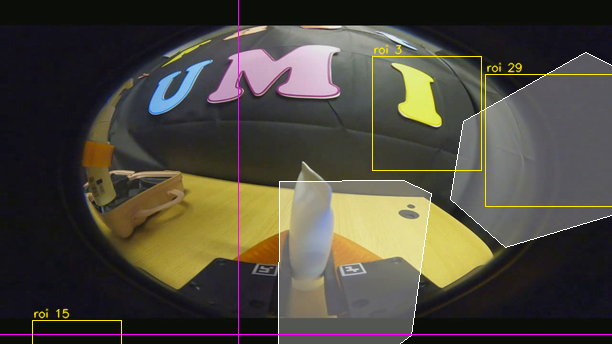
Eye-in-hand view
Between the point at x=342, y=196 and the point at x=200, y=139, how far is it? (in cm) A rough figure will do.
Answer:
approx. 54 cm
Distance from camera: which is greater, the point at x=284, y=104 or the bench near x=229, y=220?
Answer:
the point at x=284, y=104
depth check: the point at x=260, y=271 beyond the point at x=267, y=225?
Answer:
no
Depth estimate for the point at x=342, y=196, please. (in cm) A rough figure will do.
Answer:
approx. 44 cm
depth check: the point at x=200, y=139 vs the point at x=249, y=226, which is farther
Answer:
the point at x=200, y=139
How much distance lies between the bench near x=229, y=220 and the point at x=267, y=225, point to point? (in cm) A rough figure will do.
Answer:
approx. 8 cm
